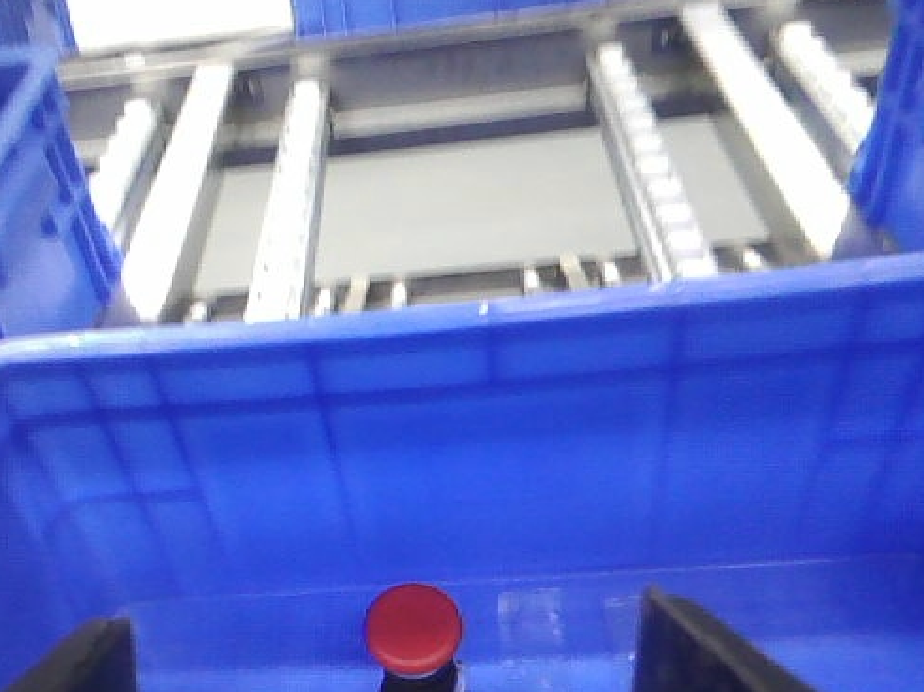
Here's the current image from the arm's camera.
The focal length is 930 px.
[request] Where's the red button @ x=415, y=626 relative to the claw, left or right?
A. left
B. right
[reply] B. right
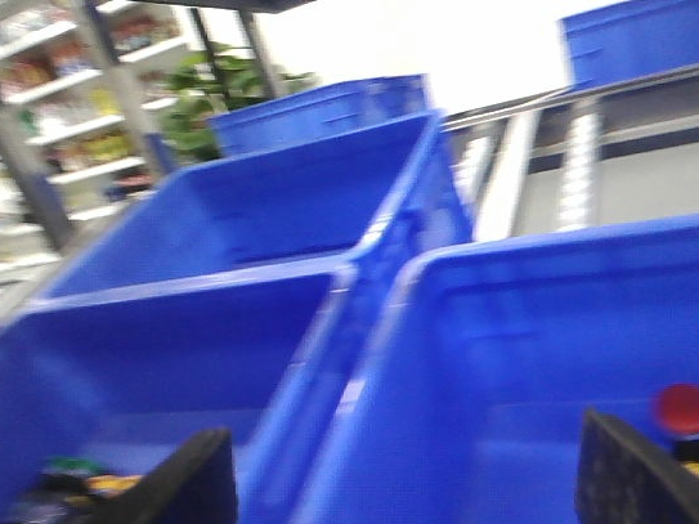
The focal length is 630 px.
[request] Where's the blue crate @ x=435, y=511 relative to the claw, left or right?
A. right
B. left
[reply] A. right
